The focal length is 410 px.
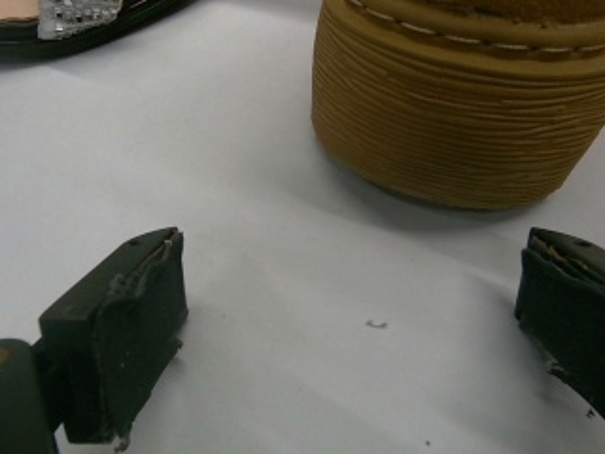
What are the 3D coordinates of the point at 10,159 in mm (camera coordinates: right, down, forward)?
(-97, -22, 139)

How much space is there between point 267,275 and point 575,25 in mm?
89

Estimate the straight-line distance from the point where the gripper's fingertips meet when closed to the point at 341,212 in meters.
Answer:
0.01

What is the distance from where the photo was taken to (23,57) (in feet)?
0.58

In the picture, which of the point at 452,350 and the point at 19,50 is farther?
the point at 19,50

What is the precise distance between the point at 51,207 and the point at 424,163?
0.11 m

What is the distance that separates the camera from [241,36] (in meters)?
0.18

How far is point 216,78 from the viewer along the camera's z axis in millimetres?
164

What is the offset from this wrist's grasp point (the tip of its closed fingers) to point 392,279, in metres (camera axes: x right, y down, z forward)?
(0.011, 0.007, -0.005)

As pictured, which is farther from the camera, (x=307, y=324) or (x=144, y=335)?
(x=307, y=324)

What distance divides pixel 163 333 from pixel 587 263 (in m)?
0.08

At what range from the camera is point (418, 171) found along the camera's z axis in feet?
0.34

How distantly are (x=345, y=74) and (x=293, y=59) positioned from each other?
77 mm

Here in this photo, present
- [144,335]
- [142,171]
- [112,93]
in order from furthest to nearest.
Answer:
[112,93] → [142,171] → [144,335]

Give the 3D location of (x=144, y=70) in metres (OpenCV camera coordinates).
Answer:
(-0.064, -0.064, 0.169)

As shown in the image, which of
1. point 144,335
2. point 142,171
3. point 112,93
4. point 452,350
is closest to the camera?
point 144,335

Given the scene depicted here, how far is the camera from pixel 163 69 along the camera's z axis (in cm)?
16.9

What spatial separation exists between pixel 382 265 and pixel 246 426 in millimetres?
51

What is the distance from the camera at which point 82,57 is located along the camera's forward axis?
17.7 centimetres

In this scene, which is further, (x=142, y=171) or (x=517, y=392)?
(x=142, y=171)

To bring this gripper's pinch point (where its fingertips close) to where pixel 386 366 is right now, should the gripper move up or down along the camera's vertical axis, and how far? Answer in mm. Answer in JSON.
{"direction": "down", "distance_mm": 25}

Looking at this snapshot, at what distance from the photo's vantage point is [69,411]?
0.201ft

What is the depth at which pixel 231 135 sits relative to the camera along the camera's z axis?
14.3cm

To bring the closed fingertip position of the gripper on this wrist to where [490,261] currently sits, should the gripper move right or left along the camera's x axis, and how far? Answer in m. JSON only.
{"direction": "right", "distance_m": 0.038}

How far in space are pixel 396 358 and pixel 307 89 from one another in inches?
4.18

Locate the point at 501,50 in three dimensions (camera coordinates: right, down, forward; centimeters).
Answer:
(4.1, -3.7, 8.3)

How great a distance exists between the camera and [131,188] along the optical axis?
0.13 meters
